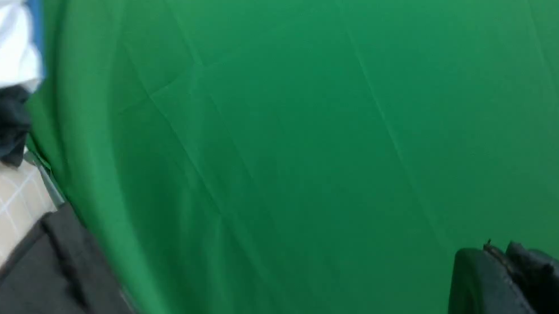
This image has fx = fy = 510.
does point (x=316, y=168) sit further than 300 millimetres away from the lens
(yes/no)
yes
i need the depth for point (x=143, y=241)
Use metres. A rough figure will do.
About 0.67 metres from the camera.
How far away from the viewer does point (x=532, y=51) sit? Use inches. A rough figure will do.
It's roughly 24 inches from the lens.
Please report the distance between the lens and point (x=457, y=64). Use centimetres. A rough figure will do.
61 centimetres from the camera.
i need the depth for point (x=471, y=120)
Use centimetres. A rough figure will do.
I'd say 63 centimetres.
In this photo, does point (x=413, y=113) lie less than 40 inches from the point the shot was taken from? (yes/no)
yes
